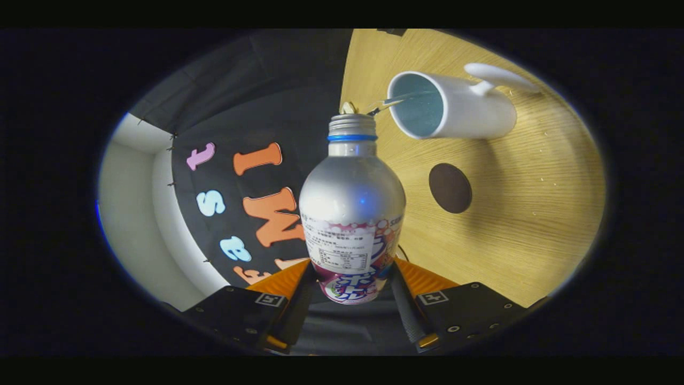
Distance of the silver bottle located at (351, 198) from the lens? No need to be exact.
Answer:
roughly 0.08 m
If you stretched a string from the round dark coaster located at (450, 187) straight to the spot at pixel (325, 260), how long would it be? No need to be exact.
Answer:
roughly 0.18 m
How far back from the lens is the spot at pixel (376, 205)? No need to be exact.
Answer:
roughly 0.08 m
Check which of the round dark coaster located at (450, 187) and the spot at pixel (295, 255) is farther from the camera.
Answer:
the spot at pixel (295, 255)
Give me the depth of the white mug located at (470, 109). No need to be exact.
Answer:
roughly 0.07 m
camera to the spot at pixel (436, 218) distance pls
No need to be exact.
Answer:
roughly 0.25 m
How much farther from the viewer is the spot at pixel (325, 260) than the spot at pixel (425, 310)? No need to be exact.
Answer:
roughly 0.04 m
